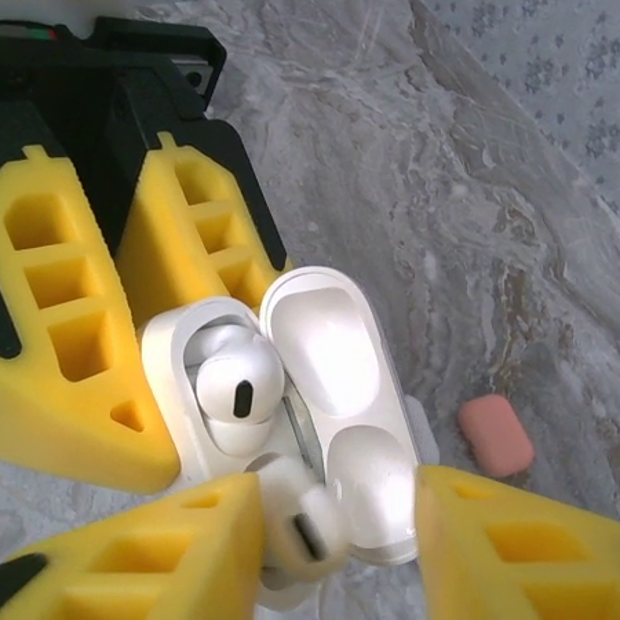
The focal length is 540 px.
Cropping away the half of the image without the pink case near (496, 434), which half would be kept, right or left? -> right
Would the pink case near (496, 434) get closer to the centre if the camera's view shifted left? -> no
